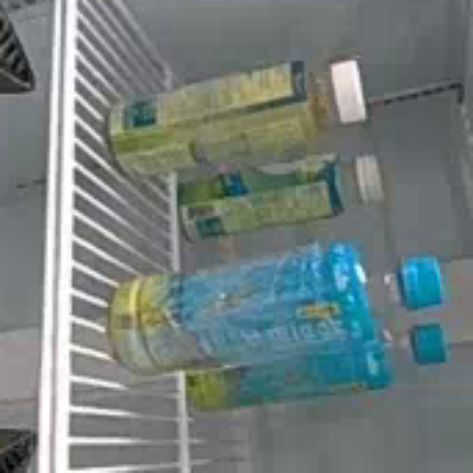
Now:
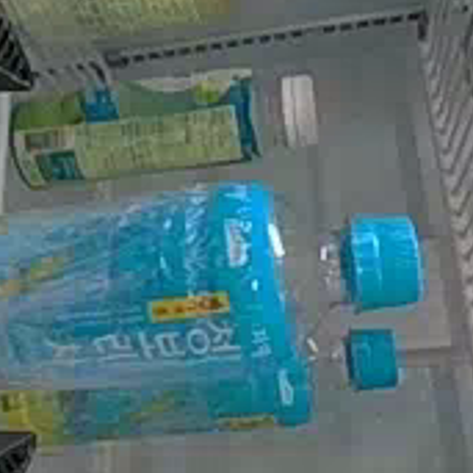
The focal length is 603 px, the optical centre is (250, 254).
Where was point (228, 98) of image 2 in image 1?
[320, 176]
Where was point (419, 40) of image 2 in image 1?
[458, 104]
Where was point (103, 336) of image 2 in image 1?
[273, 328]
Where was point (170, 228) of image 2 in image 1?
[305, 269]
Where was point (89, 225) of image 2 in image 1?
[263, 269]
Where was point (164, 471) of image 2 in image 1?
[285, 440]
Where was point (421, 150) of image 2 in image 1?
[466, 188]
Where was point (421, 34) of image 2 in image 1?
[460, 100]
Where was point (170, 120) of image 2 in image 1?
[282, 193]
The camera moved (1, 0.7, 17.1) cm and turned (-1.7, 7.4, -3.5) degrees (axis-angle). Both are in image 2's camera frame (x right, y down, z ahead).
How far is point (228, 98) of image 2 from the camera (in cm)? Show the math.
Same point in image 1: (320, 176)
Lens distortion: small
Without the rotation = (320, 176) rotated by (1.7, -7.4, 3.5) degrees = (247, 160)
Disparity in y = 160 - 98 = 62 px
Pixels from centre = 160 - 254 = -94 px
Depth = (focal length * move down - pixels from centre * move ahead) / disparity = (603 * 0.7 - (-94) * 17.1) / 62 = (422.1 - (-1607.4)) / 62 = 2029.5 / 62 = 32.7 cm
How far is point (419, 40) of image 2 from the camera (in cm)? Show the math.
Same point in image 1: (458, 104)
Lens distortion: small
Without the rotation = (458, 104) rotated by (1.7, -7.4, 3.5) degrees = (384, 101)
Disparity in y = 101 - 40 = 61 px
Pixels from centre = 101 - 254 = -153 px
Depth = (focal length * move down - pixels from centre * move ahead) / disparity = (603 * 0.7 - (-153) * 17.1) / 61 = (422.1 - (-2616.3)) / 61 = 3038.4 / 61 = 49.8 cm
